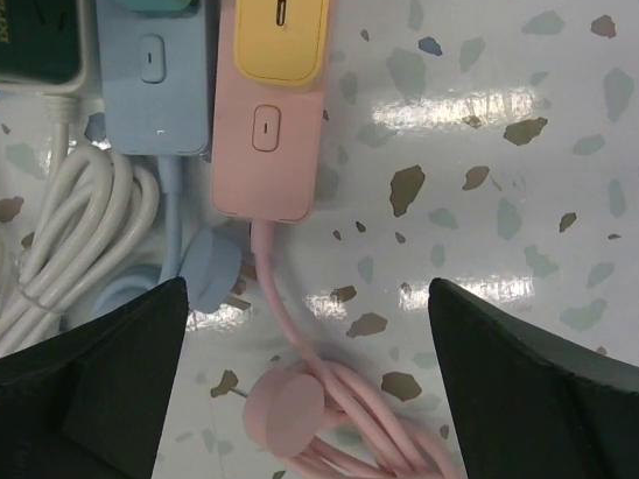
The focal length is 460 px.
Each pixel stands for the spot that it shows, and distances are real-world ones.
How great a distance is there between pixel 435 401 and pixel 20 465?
20.9 centimetres

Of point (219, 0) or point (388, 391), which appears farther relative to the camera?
point (388, 391)

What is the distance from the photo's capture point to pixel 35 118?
0.214 m

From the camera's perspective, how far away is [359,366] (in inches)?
9.33

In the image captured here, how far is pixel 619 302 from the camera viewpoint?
8.78 inches

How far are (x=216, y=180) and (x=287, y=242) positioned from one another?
0.050 meters

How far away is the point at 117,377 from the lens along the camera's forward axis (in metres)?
0.097

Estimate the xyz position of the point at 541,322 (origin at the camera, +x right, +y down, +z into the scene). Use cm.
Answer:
(11.0, 4.1, 22.7)

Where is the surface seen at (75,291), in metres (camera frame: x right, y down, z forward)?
(-0.110, 0.024, 0.203)

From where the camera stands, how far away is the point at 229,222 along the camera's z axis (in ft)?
0.728

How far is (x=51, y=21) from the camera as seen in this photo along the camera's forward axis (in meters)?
0.154

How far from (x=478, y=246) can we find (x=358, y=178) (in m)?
0.066

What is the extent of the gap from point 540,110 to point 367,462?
19.8 cm

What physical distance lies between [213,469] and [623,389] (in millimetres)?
244

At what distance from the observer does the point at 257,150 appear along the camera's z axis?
18.6 centimetres

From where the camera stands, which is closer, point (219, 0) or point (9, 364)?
point (9, 364)

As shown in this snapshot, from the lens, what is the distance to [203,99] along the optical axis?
0.183 meters

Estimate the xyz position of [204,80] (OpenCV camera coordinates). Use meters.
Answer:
(-0.046, -0.063, 0.181)

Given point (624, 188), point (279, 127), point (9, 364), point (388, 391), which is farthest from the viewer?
point (388, 391)

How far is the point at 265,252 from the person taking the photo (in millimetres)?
209

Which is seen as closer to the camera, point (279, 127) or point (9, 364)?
point (9, 364)

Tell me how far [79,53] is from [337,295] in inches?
6.03

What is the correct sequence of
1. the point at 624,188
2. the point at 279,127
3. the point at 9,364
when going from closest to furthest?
1. the point at 9,364
2. the point at 279,127
3. the point at 624,188
